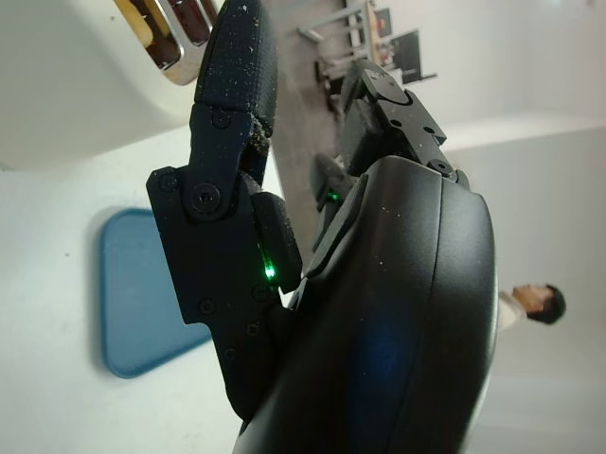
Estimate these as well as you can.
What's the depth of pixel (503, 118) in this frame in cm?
262.7 centimeters

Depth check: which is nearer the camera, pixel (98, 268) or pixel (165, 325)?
pixel (98, 268)

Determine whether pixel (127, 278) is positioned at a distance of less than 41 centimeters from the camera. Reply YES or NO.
YES

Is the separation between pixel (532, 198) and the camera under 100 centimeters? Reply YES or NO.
NO

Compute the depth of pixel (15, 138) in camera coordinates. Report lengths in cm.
17.5 centimeters

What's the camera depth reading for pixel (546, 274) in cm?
256.8 centimeters

